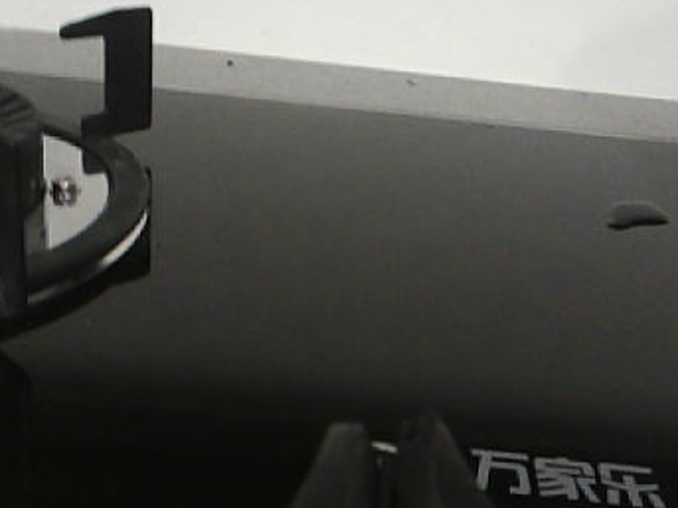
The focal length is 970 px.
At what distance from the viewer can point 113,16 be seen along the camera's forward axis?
0.37m

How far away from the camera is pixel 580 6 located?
0.54 m

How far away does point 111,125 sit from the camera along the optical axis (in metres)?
0.40

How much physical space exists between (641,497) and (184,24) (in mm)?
409

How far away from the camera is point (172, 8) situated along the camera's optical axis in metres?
0.56

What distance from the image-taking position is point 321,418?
25.8 cm

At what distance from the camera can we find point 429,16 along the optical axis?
1.807ft

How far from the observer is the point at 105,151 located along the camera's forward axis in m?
0.38

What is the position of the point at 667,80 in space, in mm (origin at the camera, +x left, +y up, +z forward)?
(-192, 102, 559)

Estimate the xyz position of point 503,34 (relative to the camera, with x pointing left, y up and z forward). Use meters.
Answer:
(-0.094, 0.126, 0.553)

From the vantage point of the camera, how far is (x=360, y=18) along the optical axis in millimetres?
553

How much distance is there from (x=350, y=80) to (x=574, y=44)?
0.13m

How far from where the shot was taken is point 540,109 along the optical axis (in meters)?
0.52

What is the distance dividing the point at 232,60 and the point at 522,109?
6.58 inches

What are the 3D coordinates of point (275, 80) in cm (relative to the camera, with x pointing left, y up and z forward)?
(3.4, 9.4, 52.7)
